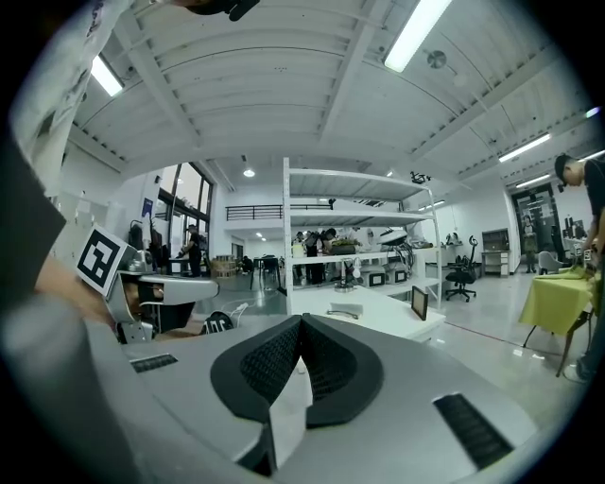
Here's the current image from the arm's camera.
**Question:** The spot at x=296, y=150 — depth? (in metres) Round it.
**Answer:** 2.0 m.

**Question:** whether the spot at x=187, y=217 is farther from the viewer than the case near x=343, y=309
Write 1 for yes and 0 for no.
**Answer:** 1

**Question:** Estimate, in the real 3D scene, the distance from the spot at x=194, y=175 to the case near x=343, y=309. (in metres) Round it.
**Answer:** 6.7 m.

**Question:** From the camera, how far is the spot at x=194, y=175? (in metres) Round it.
**Answer:** 4.6 m.

**Question:** Can you estimate how far the spot at x=301, y=344 is from the spot at x=316, y=188? (in metres) Round it.
**Answer:** 1.7 m.

